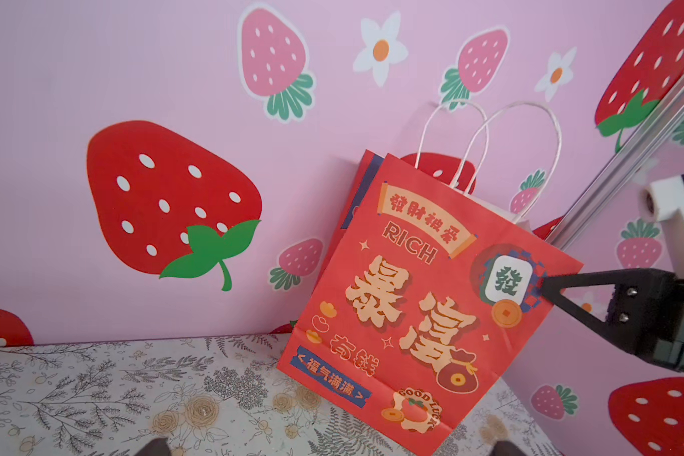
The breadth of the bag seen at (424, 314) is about twenty-one centimetres.
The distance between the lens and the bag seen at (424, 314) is thirty-six centimetres.
